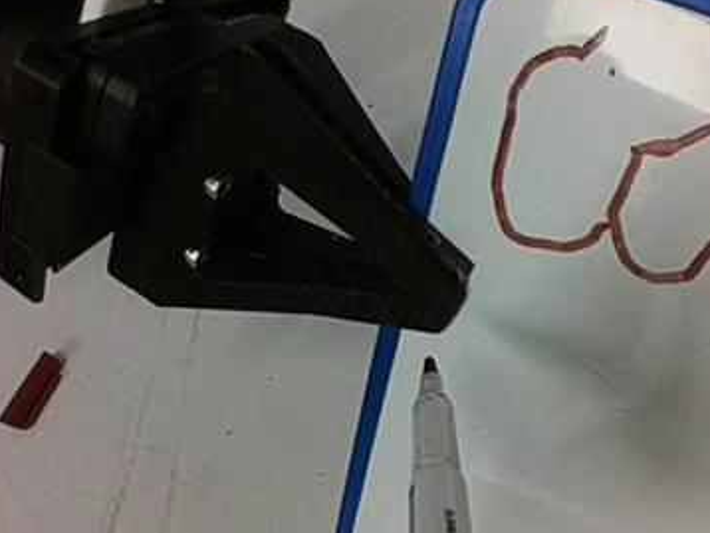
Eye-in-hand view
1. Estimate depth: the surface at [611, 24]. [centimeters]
Estimated at 12.3 centimeters.
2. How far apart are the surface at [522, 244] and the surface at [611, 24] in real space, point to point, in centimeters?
Close to 5.3 centimeters.
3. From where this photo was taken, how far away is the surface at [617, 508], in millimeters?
Estimated at 162 millimeters.
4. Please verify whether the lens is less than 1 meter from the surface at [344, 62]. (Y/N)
Y
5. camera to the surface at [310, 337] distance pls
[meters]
The surface at [310, 337] sits about 0.311 meters away.
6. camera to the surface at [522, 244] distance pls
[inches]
It's about 5.9 inches away.
